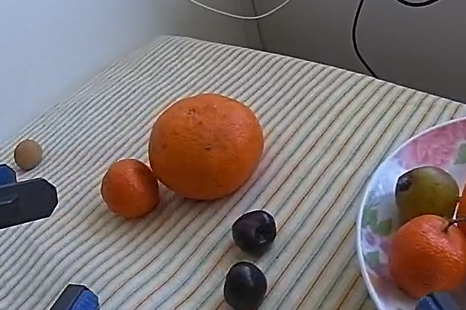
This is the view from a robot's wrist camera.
Q1. Which side edge of the image is the small brown fruit at <27, 153> not nearer to than the small mandarin at <129, 187>, right or left?
[A] right
[B] left
A1. A

Q2. Does dragging the small mandarin at <129, 187> leftward take it away from the middle of the image?
[A] yes
[B] no
A2. A

